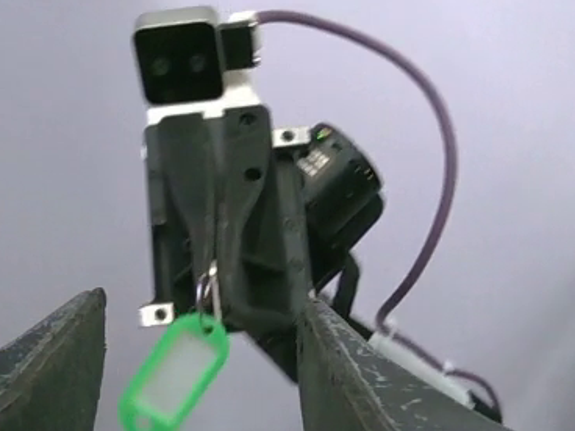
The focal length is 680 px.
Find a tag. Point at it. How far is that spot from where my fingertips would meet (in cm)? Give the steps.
Where the fingertips would meet: at (200, 308), depth ~ 14.9 cm
Tag: at (174, 381), depth ~ 21.8 cm
Forward = object depth - fingertip depth = 21.8 - 14.9 = 6.9 cm
Right of the fingertips ~ -1.1 cm
Down from the fingertips ~ 3.2 cm
Total distance = sqrt(forward**2 + right**2 + down**2) = sqrt(6.9**2 + (-1.1)**2 + 3.2**2) = 7.7 cm
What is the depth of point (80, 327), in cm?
12.2
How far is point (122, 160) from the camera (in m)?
0.914
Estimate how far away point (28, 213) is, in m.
0.958
